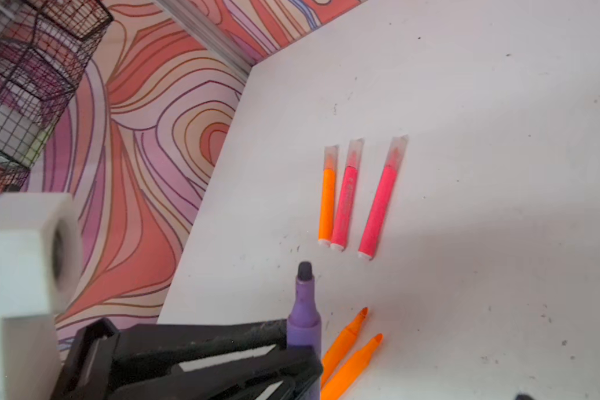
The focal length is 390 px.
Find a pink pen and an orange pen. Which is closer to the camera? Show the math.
Pink pen: at (375, 221), depth ~ 41.6 cm
Orange pen: at (356, 364), depth ~ 35.5 cm
Comparison: 35.5 < 41.6
Closer: orange pen
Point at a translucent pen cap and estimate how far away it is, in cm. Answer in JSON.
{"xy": [329, 149], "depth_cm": 53.0}
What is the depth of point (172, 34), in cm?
79.1
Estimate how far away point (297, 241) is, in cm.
49.8
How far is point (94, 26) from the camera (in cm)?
59.4
